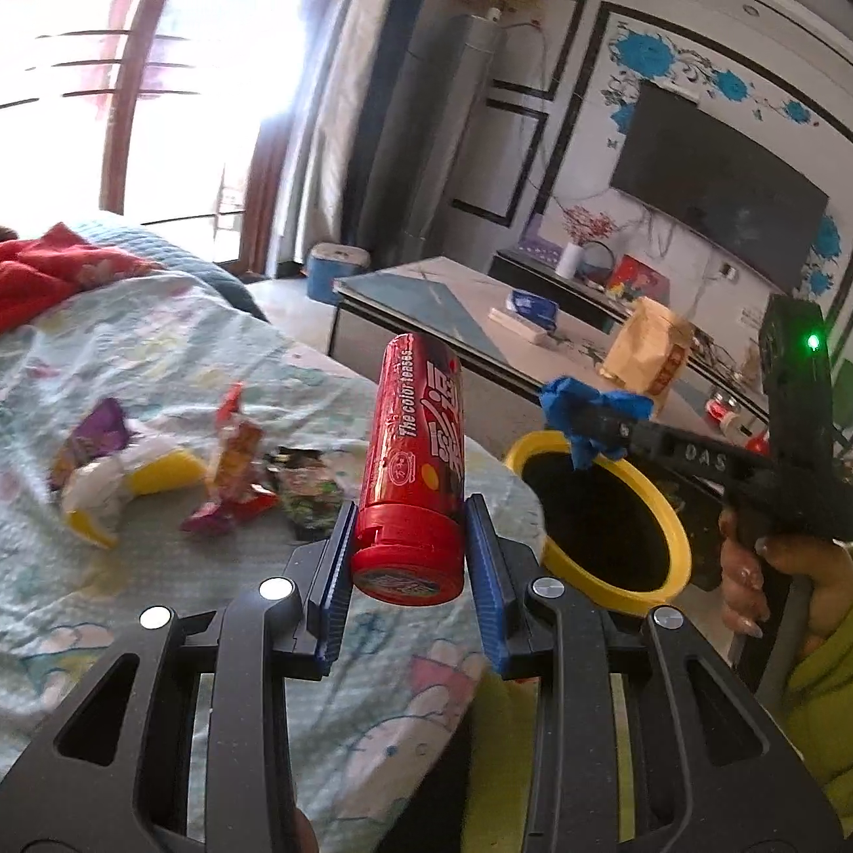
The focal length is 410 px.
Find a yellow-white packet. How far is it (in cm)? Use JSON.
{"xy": [113, 479], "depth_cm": 18.4}
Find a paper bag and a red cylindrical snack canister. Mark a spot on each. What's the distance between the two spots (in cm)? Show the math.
Paper bag: at (647, 355), depth ≈ 85.6 cm
Red cylindrical snack canister: at (418, 473), depth ≈ 11.4 cm
Gap in the image plane ≈ 60.9 cm
Depth gap = 85.6 - 11.4 = 74.2 cm
Straight-line distance = sqrt(gap in the image plane^2 + depth gap^2) = sqrt(60.9^2 + 74.2^2) = 96.0 cm
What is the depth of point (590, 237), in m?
1.918
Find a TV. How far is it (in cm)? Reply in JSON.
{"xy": [716, 191], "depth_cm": 145.0}
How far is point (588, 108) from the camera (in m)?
1.678
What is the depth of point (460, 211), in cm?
237.0
